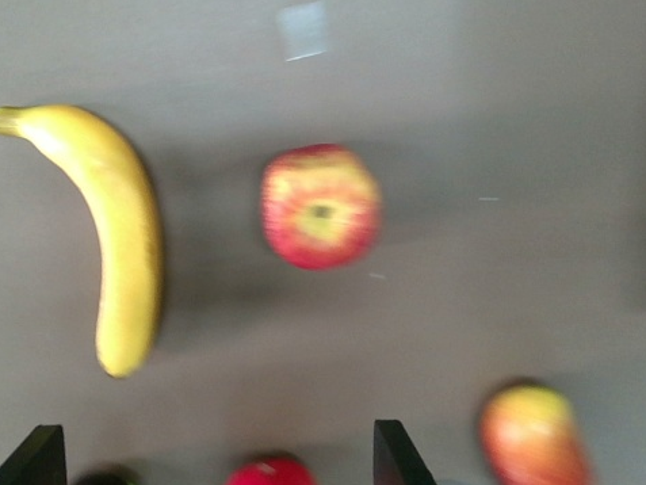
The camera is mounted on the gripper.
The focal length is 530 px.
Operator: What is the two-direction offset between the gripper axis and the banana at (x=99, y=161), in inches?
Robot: Move the gripper 3.3 inches left and 3.7 inches up.
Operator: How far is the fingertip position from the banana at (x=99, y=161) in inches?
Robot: Around 7.9 inches, I'd say.
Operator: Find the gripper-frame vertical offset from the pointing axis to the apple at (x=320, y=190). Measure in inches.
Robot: That's 3.0 inches up, gripper frame.
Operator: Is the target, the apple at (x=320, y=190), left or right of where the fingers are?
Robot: Going by the photo, right.
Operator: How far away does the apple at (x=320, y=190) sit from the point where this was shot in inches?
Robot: It's 11.3 inches away.
